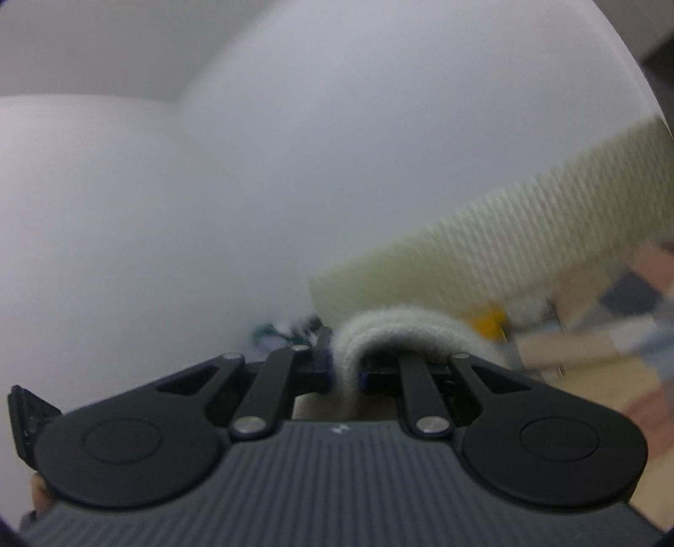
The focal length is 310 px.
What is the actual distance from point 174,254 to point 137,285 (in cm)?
28.3

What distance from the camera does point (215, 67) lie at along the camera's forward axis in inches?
63.74

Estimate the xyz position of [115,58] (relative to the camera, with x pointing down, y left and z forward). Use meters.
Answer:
(-1.172, 1.320, 1.153)

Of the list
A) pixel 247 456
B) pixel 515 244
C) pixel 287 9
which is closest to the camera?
pixel 247 456

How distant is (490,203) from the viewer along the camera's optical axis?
1045 millimetres

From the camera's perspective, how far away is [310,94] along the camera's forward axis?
1388 mm

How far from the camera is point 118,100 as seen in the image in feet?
4.650

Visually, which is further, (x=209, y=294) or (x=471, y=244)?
(x=209, y=294)

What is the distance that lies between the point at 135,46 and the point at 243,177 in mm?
1111

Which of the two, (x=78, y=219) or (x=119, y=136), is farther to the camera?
(x=119, y=136)

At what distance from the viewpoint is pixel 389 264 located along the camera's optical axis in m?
1.274

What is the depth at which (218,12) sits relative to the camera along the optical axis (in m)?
1.290

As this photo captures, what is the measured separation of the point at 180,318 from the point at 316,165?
0.999 meters

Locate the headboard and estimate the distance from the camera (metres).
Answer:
(526, 235), 0.992 metres

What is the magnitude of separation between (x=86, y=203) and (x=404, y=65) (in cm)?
163.2

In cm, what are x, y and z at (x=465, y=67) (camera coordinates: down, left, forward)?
(-80.3, -51.0, 105.1)

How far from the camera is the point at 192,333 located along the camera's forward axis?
1386 mm

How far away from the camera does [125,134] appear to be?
1.422 meters
